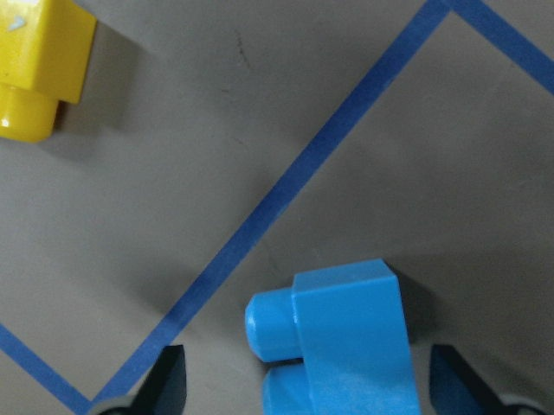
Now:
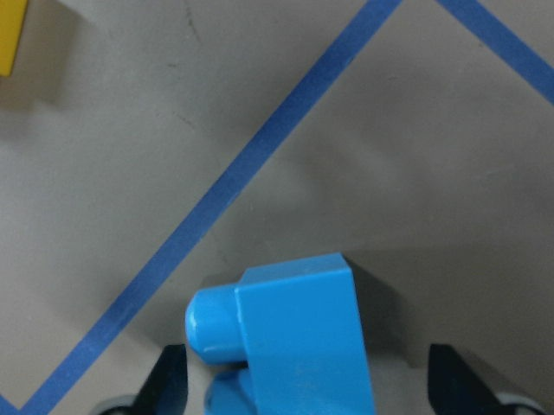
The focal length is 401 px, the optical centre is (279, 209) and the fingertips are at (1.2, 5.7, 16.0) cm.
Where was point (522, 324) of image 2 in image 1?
[548, 324]
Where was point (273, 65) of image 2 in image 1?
[317, 88]
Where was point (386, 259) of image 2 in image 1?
[424, 264]
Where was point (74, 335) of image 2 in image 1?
[139, 334]
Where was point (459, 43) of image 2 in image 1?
[492, 64]
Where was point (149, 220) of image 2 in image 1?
[206, 230]
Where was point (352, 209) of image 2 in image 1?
[392, 218]
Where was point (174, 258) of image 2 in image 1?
[229, 265]
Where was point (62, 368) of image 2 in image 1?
[129, 364]
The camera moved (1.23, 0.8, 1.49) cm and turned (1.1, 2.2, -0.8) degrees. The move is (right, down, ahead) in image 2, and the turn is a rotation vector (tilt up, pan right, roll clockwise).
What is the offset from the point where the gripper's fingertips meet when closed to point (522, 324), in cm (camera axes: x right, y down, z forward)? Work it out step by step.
In image 1: (548, 324)
Lens distortion: small
Corrected for the turn = (548, 324) rotated by (-1.1, -2.2, 0.8) degrees = (526, 333)
Shift in y = 333 - 324 = 9 px, too small to triangulate
Depth by eye ~ 15.3 cm
Right of the camera = (x - centre x) * depth / focal length = (522 - 279) * 15.3 / 401 = 9.3 cm
Down from the camera = (y - centre y) * depth / focal length = (324 - 209) * 15.3 / 401 = 4.4 cm
From the fingertips = (right, down, depth) - fingertips = (9.3, 4.4, 15.3) - (1.2, 5.7, 16.0) = (8.1, -1.3, -0.7) cm
Between the fingers? no
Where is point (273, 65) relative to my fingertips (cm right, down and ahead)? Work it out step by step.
In image 1: (317, 88)
Lens distortion: small
Corrected for the turn = (317, 88) rotated by (-1.1, -2.2, 0.8) degrees = (303, 97)
Shift in y = 97 - 65 = 32 px
Pixels from centre = 97 - 209 = -112 px
Depth = (focal length * move down - pixels from centre * move ahead) / shift = (401 * 0.8 - (-112) * 1.49) / 32 = (320.8 - (-166.88)) / 32 = 487.68 / 32 = 15.2 cm
Right of the camera = (x - centre x) * depth / focal length = (273 - 279) * 15.2 / 401 = -0.2 cm
Down from the camera = (y - centre y) * depth / focal length = (65 - 209) * 15.2 / 401 = -5.5 cm
From the fingertips = (right, down, depth) - fingertips = (-0.2, -5.5, 15.2) - (1.2, 5.7, 16.0) = (-1.4, -11.2, -0.8) cm
Between the fingers? no
